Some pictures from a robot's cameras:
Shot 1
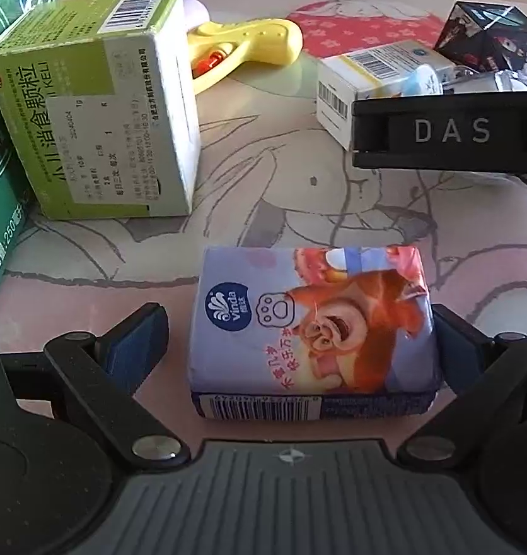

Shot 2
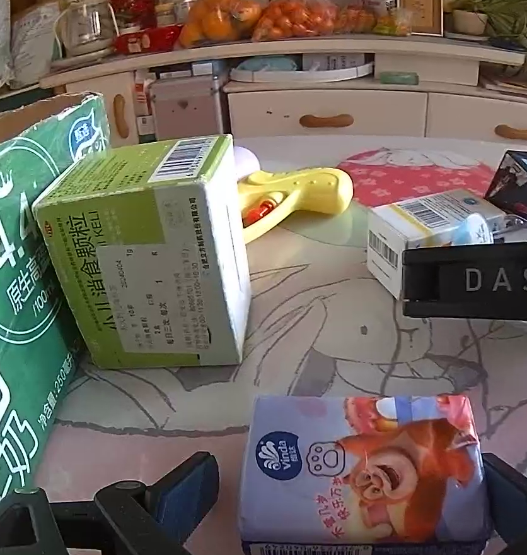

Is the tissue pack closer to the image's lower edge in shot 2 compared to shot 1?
yes
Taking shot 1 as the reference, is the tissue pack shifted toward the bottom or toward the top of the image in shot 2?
toward the bottom
